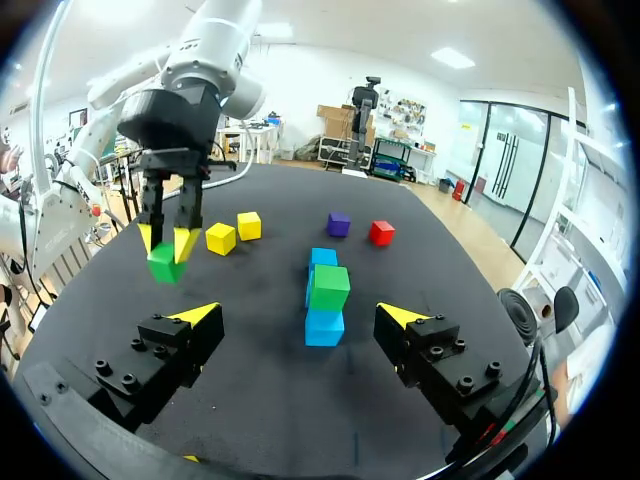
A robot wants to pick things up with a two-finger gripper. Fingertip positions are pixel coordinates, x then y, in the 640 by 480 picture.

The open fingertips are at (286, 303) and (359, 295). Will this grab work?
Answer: Yes

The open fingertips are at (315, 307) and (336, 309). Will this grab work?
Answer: No

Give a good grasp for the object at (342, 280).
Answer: [[297, 305], [353, 310]]

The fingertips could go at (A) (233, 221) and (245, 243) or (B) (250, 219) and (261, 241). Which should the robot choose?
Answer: B

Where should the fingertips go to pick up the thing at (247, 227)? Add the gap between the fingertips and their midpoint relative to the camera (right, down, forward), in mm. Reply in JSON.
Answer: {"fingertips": [[231, 232], [265, 228]], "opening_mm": 53, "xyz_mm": [-88, -3, 315]}

